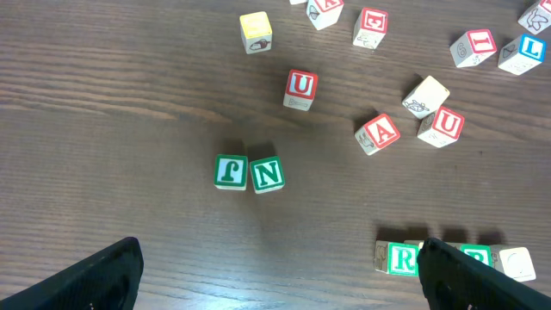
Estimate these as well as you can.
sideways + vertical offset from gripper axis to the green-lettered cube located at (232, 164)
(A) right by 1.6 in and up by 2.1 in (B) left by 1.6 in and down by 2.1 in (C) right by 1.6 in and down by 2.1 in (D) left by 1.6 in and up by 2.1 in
(B) left by 1.6 in and down by 2.1 in

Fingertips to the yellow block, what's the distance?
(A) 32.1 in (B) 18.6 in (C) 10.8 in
(C) 10.8 in

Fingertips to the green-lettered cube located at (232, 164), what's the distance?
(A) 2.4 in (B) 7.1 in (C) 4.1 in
(B) 7.1 in

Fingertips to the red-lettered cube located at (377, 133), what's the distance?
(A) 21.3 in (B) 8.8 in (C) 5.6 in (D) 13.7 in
(B) 8.8 in

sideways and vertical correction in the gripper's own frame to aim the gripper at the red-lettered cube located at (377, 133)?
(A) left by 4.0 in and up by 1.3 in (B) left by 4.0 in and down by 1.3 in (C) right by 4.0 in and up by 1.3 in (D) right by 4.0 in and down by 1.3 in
(D) right by 4.0 in and down by 1.3 in

